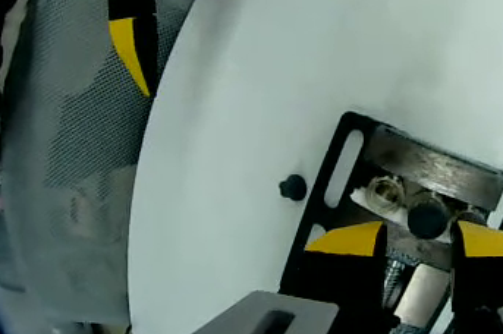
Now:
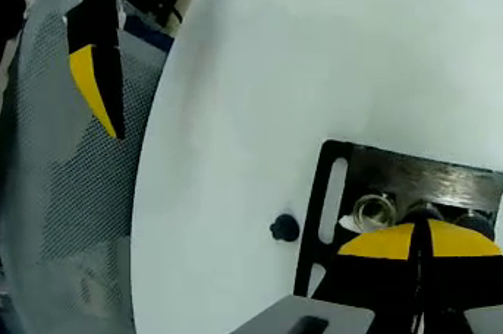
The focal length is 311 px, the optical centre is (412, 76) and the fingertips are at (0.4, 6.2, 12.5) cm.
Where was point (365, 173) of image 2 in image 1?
[383, 156]
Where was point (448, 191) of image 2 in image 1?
[454, 184]
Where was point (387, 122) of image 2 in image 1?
[406, 106]
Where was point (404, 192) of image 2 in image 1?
[414, 178]
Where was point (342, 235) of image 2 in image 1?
[347, 203]
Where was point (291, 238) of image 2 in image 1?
[298, 198]
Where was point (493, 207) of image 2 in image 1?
[491, 205]
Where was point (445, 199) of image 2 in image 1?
[450, 191]
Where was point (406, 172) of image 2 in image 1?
[421, 160]
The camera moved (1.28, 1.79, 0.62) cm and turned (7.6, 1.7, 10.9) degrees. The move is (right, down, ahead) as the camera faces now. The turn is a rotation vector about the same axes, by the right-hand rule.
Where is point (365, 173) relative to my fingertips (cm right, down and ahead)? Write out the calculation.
In image 1: (383, 156)
Lens distortion: small
Corrected for the turn = (383, 156) rotated by (-7.6, -1.7, -10.9) degrees = (393, 207)
Disparity in y = 207 - 173 = 34 px
Pixels from centre = 207 - 76 = 131 px
Depth = (focal length · move down - pixels from centre · move ahead) / disparity = (311 · 1.79 - 131 · 0.62) / 34 = (556.69 - 81.22) / 34 = 475.47 / 34 = 14.0 cm
Right of the camera ≈ -2.2 cm
Down from the camera ≈ 4.5 cm
Offset = (right, down, depth) - fingertips = (-2.2, 4.5, 14.0) - (0.4, 6.2, 12.5) = (-2.6, -1.7, 1.5) cm
Would closing now pinch that exact spot? maybe
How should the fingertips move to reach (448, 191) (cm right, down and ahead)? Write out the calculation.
In image 1: (454, 184)
Lens distortion: small
Corrected for the turn = (454, 184) rotated by (-7.6, -1.7, -10.9) degrees = (471, 222)
Disparity in y = 222 - 191 = 31 px
Pixels from centre = 222 - 76 = 146 px
Depth = (focal length · move down - pixels from centre · move ahead) / disparity = (311 · 1.79 - 146 · 0.62) / 31 = (556.69 - 90.52) / 31 = 466.17 / 31 = 15.0 cm
Right of the camera ≈ 1.8 cm
Down from the camera ≈ 5.8 cm
Offset = (right, down, depth) - fingertips = (1.8, 5.8, 15.0) - (0.4, 6.2, 12.5) = (1.4, -0.4, 2.5) cm
Would closing now pinch that exact spot? no
